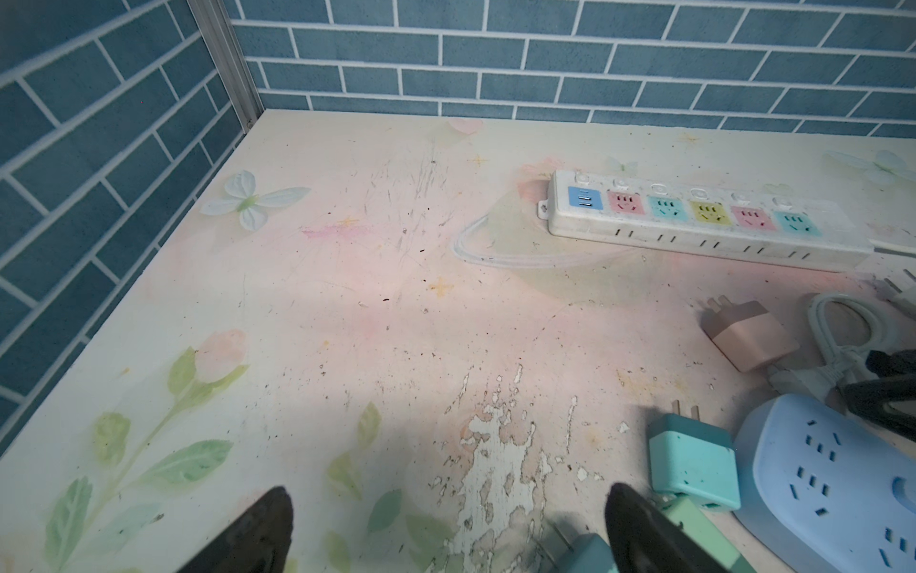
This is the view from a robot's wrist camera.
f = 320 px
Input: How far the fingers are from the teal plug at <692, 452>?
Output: ~18.6 centimeters
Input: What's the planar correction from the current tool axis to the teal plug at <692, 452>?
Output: right by 15.2 centimeters / down by 7.7 centimeters
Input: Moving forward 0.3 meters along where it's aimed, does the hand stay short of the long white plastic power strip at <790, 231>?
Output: no
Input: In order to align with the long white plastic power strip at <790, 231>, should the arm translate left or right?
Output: right
